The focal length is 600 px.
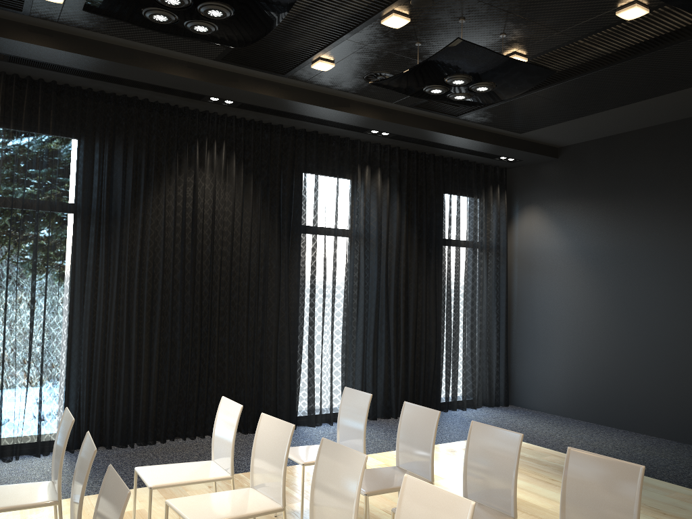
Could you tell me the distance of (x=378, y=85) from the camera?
16.7ft

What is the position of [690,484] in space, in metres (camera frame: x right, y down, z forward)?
(2.98, 1.94, 5.18)

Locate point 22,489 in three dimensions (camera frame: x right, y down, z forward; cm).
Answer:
(-174, 123, 322)

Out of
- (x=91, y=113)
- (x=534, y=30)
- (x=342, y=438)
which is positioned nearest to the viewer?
(x=342, y=438)

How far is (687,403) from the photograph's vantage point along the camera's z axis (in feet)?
21.9

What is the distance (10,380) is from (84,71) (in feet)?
9.41

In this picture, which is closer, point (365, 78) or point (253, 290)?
point (365, 78)

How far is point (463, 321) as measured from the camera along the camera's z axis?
822cm

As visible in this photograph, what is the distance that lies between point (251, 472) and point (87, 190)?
357 cm

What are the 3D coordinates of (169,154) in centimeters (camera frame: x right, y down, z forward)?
(-183, -109, 624)

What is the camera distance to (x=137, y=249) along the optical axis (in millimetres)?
5921

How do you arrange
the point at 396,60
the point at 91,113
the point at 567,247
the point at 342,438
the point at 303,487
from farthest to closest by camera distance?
the point at 567,247, the point at 91,113, the point at 396,60, the point at 342,438, the point at 303,487

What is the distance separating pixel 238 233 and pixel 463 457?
328 cm

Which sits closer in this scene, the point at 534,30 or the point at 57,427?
the point at 534,30

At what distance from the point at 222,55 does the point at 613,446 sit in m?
5.64

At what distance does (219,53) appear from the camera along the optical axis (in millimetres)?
5340

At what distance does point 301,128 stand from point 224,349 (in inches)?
108

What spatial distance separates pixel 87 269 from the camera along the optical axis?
577 centimetres

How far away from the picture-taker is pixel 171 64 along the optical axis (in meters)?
5.46

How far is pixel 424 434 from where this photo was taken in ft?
12.0

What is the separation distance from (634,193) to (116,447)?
6506 mm

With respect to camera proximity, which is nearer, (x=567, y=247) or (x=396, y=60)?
(x=396, y=60)

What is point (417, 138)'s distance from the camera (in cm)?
745
